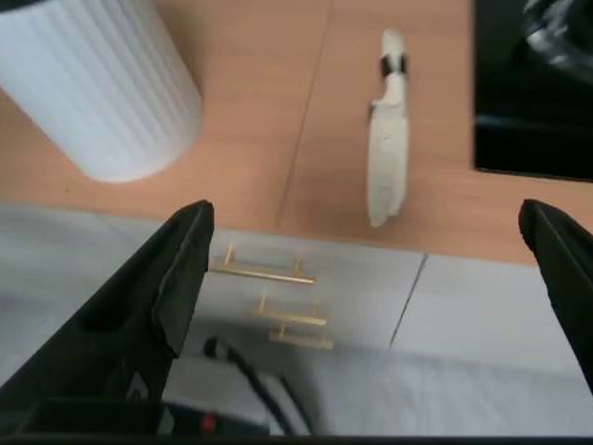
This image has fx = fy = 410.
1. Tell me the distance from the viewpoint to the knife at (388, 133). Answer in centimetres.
Roughly 43.1 cm.
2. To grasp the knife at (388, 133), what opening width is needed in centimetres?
It measures about 4.4 cm.
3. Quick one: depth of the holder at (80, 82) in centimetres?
Roughly 32.5 cm from the viewpoint.
